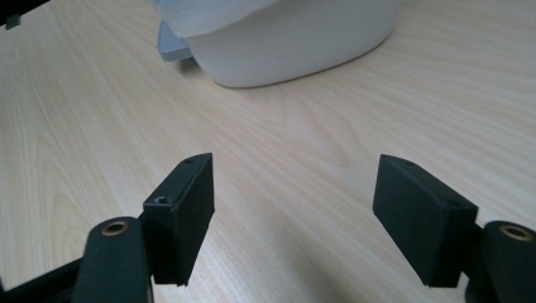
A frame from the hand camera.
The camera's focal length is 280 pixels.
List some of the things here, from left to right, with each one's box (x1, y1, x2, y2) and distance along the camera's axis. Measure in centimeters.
gray plastic object: [158, 21, 193, 62], 24.0 cm
white plastic bin: [182, 0, 398, 87], 19.3 cm

